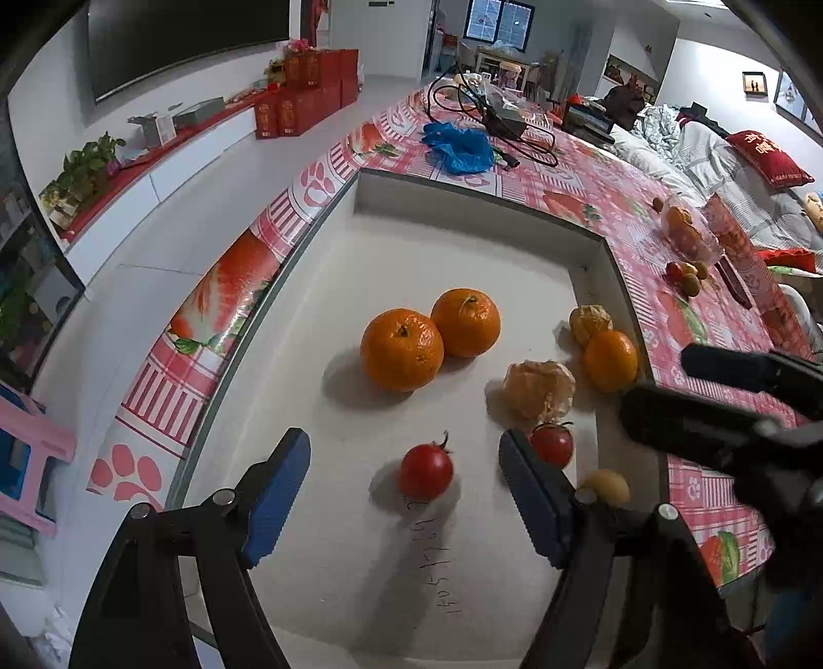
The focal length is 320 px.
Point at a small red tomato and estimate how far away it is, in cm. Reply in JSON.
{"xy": [427, 470], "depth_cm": 11.5}
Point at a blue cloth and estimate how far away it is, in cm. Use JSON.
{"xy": [467, 152], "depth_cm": 32.1}
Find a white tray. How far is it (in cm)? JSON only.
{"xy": [353, 588], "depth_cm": 10.1}
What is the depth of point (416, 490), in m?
0.115
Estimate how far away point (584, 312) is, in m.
0.174
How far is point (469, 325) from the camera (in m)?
0.146
